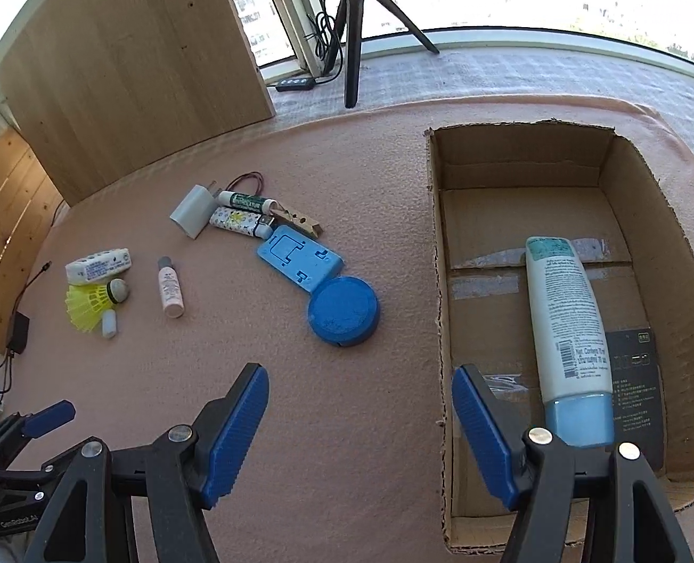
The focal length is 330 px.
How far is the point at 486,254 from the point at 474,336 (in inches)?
2.51

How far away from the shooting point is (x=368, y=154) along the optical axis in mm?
316

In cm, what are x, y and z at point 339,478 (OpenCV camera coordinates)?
(-0.6, 12.5, 18.2)

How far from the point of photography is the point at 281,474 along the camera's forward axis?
19.2cm

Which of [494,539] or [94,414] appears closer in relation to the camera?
[494,539]

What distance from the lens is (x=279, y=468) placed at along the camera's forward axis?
0.194 m

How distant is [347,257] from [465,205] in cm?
10.5

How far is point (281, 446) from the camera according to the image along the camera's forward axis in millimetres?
202

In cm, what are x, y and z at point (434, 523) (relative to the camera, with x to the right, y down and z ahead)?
(5.1, 14.5, 15.3)

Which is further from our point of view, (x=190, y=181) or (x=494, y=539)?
(x=190, y=181)

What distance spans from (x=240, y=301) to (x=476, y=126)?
0.234 metres

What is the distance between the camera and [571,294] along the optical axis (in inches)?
6.51

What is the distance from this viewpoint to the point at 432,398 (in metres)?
0.193

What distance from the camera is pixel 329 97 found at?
40.6 cm

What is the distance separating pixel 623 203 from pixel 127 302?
49.9 centimetres

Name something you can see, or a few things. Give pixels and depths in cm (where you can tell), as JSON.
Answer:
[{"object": "cardboard box", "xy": [688, 255]}, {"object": "blue round lid", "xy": [344, 311], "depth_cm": 22.4}, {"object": "blue plastic holder", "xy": [299, 260], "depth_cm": 26.5}, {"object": "black card", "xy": [635, 393]}, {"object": "ring-light tripod", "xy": [352, 21]}]

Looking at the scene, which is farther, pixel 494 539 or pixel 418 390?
pixel 418 390

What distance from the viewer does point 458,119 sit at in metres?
0.311
